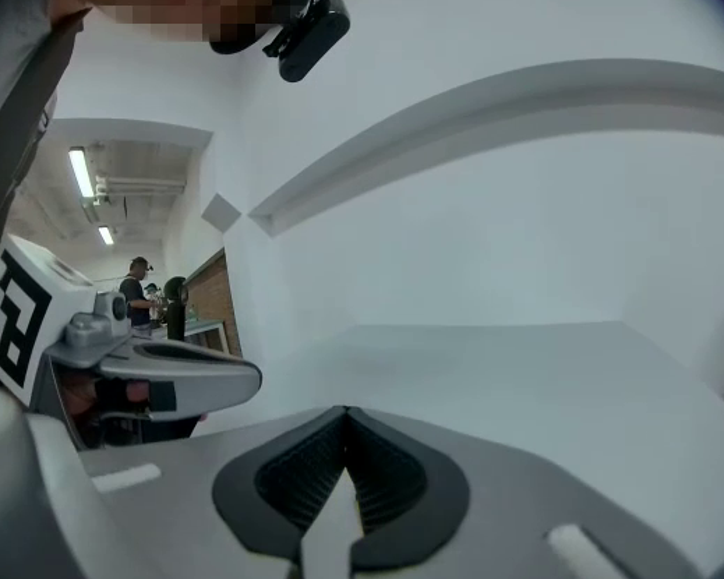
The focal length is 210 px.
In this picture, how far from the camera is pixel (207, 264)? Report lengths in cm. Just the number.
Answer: 222.4
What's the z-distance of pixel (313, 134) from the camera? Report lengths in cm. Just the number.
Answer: 83.2
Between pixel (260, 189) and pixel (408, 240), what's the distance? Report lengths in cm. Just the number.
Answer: 93.9
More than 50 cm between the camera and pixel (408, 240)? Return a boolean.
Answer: True
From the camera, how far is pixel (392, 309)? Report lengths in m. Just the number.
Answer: 0.900
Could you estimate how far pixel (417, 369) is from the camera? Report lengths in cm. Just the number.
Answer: 46.5
